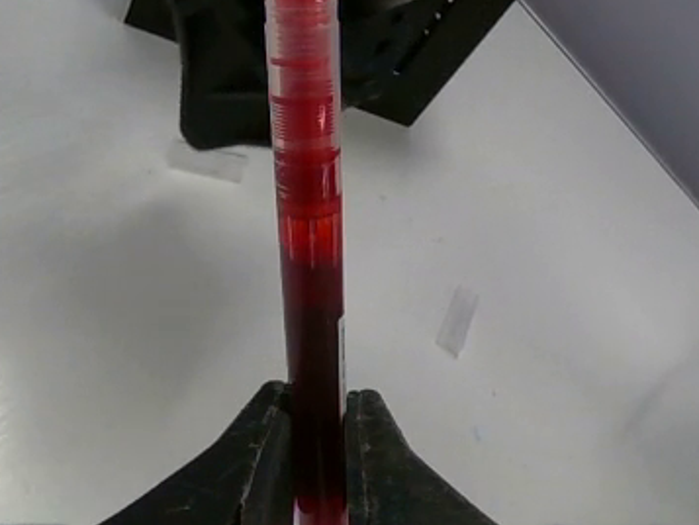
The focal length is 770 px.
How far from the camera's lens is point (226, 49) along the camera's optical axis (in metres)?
0.278

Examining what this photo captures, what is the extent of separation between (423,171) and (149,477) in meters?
0.270

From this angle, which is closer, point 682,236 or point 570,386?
point 570,386

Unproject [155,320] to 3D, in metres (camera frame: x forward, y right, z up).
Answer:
(0.342, -0.087, -0.026)

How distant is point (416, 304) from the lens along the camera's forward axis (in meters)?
0.426

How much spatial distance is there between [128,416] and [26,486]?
4.9 cm

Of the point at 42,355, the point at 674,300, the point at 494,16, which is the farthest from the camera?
the point at 674,300

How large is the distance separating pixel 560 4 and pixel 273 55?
2.264 ft

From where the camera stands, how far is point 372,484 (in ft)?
0.303

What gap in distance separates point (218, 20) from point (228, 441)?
0.615 feet

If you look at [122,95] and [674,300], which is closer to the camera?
[122,95]

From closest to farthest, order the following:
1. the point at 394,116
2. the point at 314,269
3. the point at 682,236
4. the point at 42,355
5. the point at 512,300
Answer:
1. the point at 314,269
2. the point at 42,355
3. the point at 512,300
4. the point at 394,116
5. the point at 682,236

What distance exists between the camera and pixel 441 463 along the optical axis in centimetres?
37.6

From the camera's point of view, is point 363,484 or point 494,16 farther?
point 494,16

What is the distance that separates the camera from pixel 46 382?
30.2 centimetres

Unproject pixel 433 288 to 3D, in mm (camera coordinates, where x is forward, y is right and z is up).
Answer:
(439, 48, -16)

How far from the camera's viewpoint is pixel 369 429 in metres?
0.115

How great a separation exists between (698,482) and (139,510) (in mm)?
460

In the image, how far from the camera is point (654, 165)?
0.652 meters

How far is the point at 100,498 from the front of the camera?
288mm

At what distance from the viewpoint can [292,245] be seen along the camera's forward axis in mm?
116

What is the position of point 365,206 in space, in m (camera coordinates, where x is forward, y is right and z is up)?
(0.447, 0.009, 0.032)
